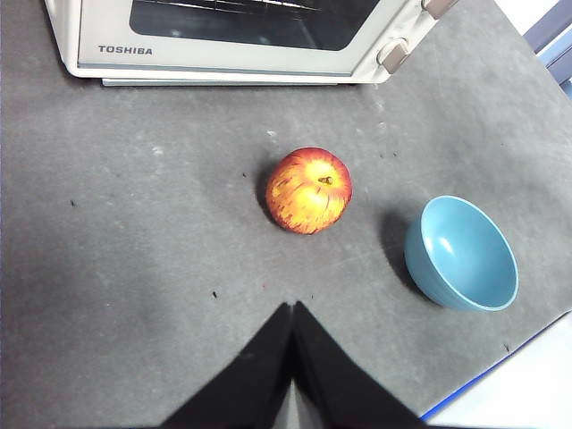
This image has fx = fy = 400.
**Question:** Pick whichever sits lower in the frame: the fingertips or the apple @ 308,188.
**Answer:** In the frame, the fingertips appear lower than the apple @ 308,188.

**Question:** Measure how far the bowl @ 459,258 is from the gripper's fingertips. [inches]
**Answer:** It measures 15.2 inches.

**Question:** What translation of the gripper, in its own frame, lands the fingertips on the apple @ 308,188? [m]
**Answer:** Go 0.012 meters to the right, 0.026 meters down and 0.220 meters forward.

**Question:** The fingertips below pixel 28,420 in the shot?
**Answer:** No.

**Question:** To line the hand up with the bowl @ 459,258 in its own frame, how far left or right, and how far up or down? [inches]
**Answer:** In the gripper's frame, pointing the fingers straight at the bowl @ 459,258 calls for a shift of 7.4 inches to the right and 5.4 inches down.

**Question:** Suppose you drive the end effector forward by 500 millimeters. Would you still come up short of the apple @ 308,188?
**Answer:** no

